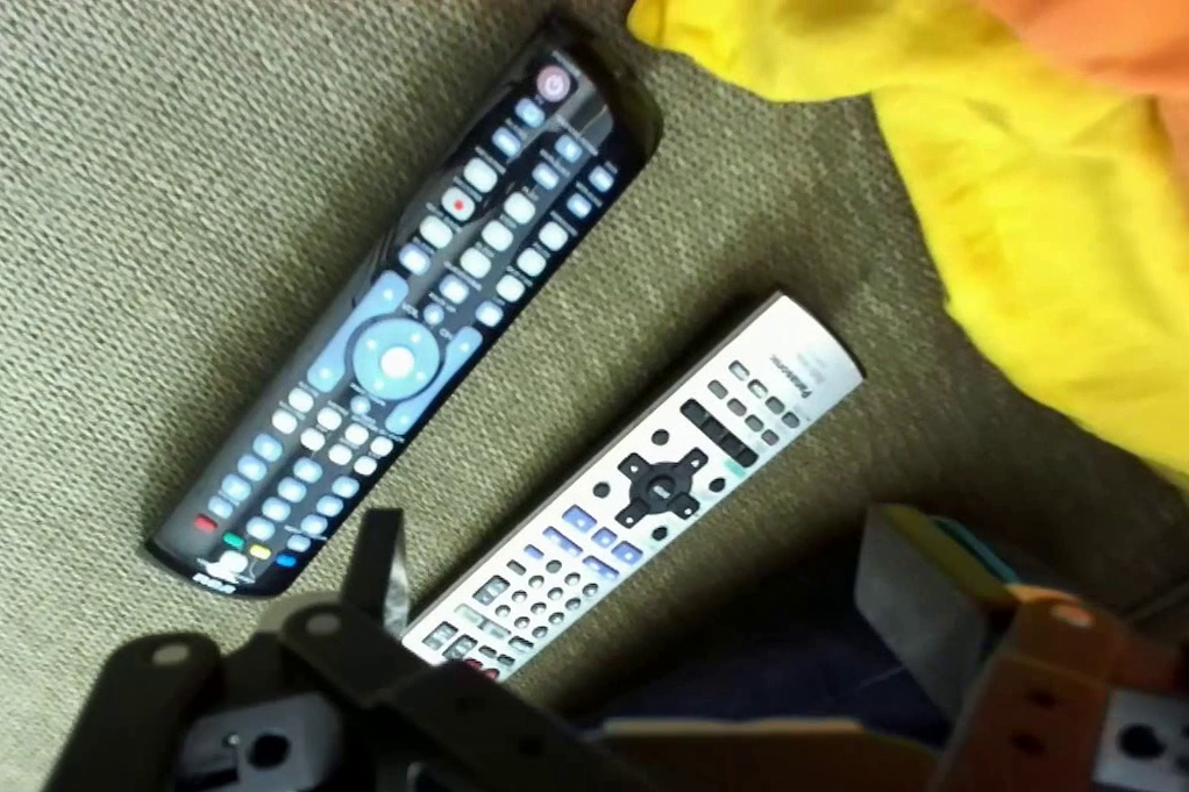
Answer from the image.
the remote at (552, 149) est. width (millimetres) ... 43
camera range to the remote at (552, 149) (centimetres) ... 23
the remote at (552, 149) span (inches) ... 8
